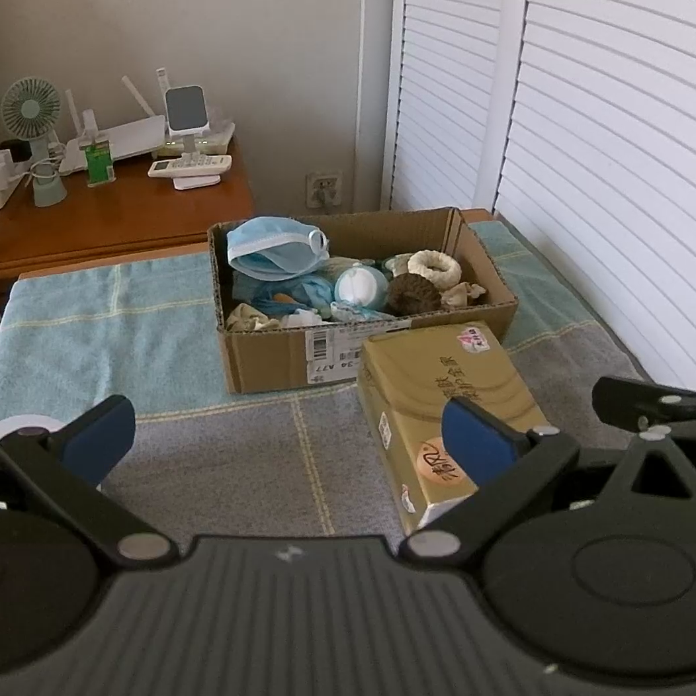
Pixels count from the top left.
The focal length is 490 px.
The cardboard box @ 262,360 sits 0.33 meters from the camera.
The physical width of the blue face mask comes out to 0.05 meters.
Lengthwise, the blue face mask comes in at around 0.08 meters.
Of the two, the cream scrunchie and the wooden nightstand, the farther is the wooden nightstand.
